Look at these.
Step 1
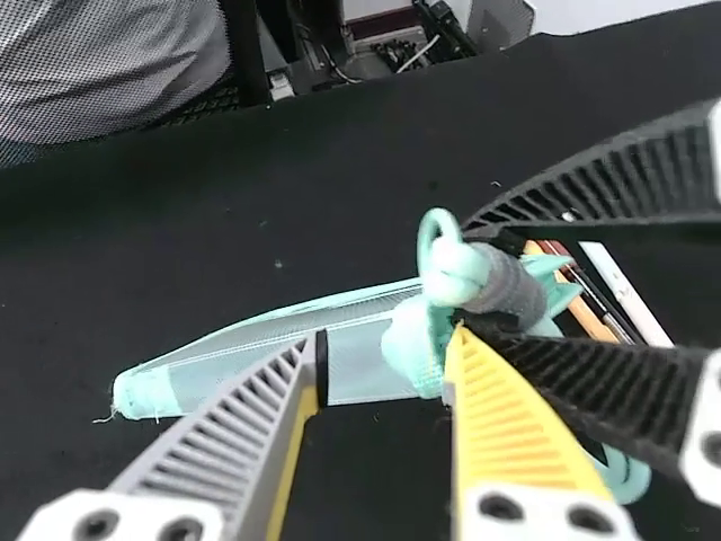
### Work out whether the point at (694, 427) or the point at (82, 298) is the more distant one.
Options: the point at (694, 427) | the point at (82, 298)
the point at (82, 298)

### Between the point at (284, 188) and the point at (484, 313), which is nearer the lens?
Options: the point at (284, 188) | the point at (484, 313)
the point at (484, 313)

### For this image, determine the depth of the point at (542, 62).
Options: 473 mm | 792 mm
473 mm

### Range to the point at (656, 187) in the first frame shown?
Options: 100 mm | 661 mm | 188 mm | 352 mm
100 mm

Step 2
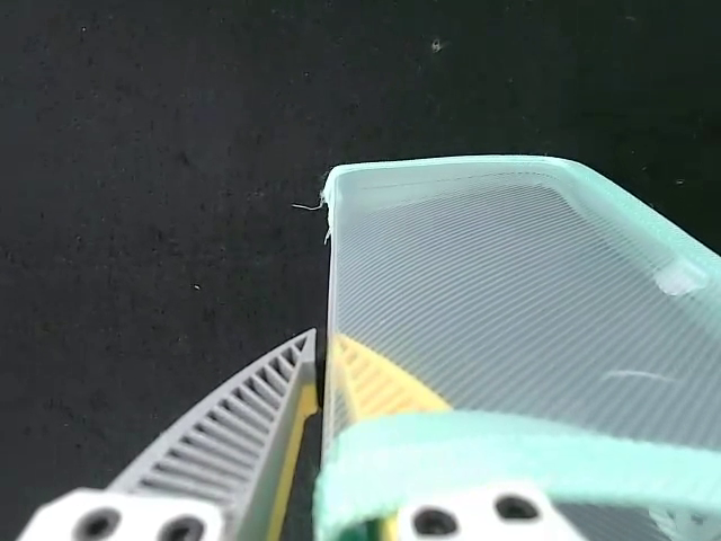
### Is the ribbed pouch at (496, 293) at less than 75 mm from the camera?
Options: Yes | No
No

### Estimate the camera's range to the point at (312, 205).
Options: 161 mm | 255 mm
255 mm

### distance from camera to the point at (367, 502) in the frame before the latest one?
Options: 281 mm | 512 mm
281 mm

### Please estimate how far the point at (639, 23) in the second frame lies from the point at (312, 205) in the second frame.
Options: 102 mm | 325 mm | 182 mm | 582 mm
182 mm

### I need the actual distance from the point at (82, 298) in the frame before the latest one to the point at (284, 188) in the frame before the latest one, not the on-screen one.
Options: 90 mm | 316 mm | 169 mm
169 mm

